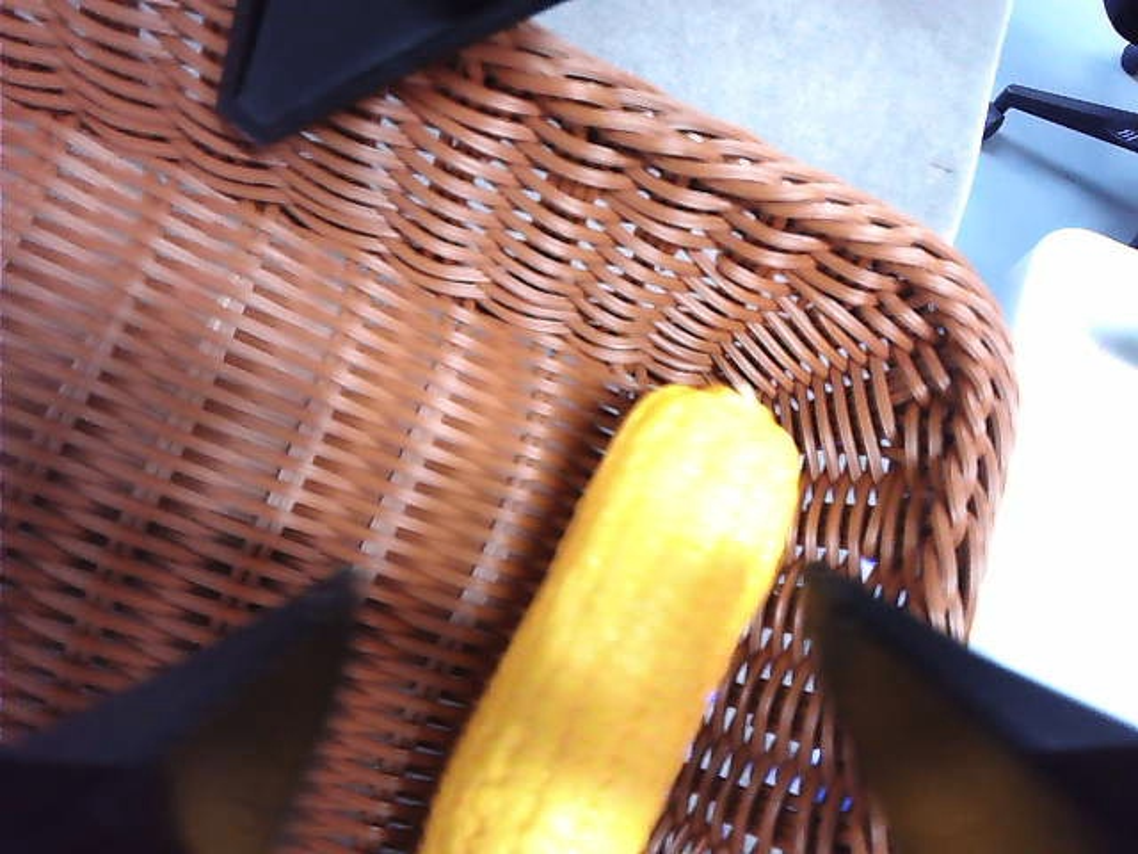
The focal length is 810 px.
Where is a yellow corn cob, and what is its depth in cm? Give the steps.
Pixel: (566, 760)
Edges: (536, 600), (713, 687)
Size in the image = sqrt((713 - 536)**2 + (687 - 600)**2) = 197 px
Actual size ~ 4.3 cm
Depth = focal length * actual size / size in the image = 810 * 4.3 / 197 = 17.7 cm
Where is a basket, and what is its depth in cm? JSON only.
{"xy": [361, 342], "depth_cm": 20.2}
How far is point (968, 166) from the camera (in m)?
0.314
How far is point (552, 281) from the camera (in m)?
0.206
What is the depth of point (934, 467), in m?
0.184
